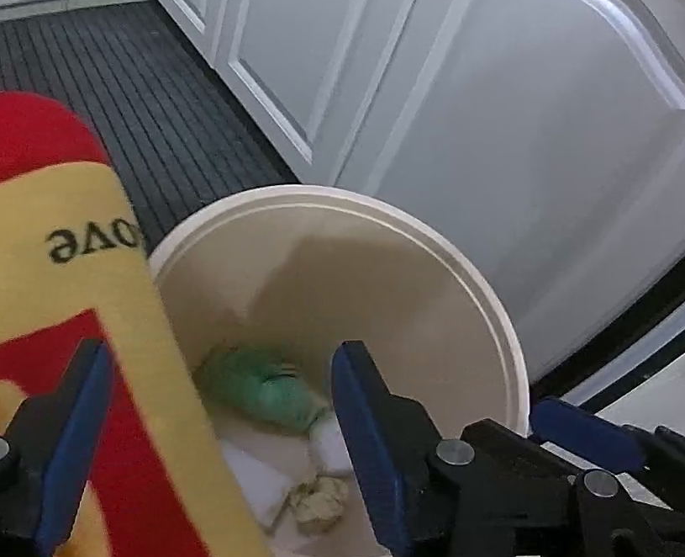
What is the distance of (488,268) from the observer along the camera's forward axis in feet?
2.198

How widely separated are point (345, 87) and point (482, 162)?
0.270m

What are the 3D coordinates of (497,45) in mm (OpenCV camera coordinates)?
(192, -258, 541)

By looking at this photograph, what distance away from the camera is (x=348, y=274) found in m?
0.424

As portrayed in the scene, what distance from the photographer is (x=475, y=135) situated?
61.7cm

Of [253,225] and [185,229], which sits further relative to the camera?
[253,225]

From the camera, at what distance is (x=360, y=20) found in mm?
693

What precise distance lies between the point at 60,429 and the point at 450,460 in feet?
0.221

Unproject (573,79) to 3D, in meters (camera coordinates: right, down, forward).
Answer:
(0.256, -0.197, 0.484)

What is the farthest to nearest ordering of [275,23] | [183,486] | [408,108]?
[275,23]
[408,108]
[183,486]

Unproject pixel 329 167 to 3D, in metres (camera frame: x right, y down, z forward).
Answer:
(-0.019, -0.187, 0.866)

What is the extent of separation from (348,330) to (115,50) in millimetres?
1026

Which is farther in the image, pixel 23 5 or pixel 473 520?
pixel 23 5

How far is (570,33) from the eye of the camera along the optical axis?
1.517 feet

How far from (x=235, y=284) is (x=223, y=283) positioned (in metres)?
0.012

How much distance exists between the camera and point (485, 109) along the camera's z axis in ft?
1.938

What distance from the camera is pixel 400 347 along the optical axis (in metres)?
0.454

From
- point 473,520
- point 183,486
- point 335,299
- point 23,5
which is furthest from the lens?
point 23,5

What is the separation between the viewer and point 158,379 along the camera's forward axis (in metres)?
0.190

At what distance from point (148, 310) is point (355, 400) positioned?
13.2 centimetres

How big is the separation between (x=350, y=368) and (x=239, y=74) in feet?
3.304

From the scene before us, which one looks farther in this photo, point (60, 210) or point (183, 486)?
point (60, 210)

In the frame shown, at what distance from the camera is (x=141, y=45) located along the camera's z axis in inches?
44.78
